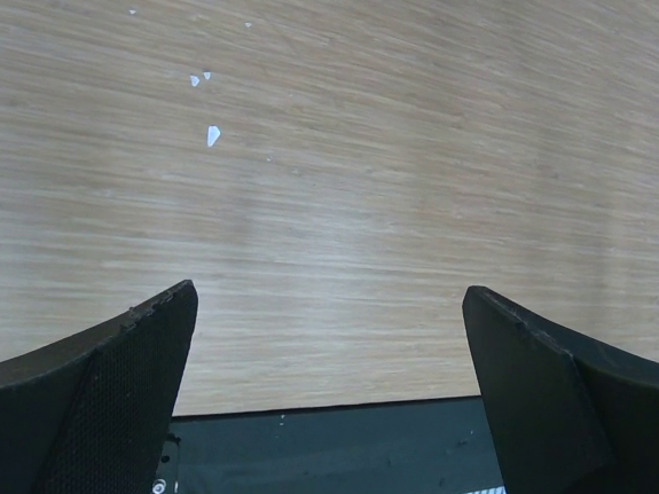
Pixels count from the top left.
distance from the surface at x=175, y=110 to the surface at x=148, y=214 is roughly 0.080 m
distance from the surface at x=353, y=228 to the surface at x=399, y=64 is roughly 0.152 m
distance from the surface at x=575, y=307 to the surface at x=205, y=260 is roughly 0.427 m
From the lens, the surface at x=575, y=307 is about 0.522 m away.
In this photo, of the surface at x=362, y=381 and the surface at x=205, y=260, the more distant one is the surface at x=362, y=381.
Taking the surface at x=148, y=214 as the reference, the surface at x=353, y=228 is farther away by 0.065 m.
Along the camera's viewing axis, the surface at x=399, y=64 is 0.397 m out.
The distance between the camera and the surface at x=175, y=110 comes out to 0.333 m.
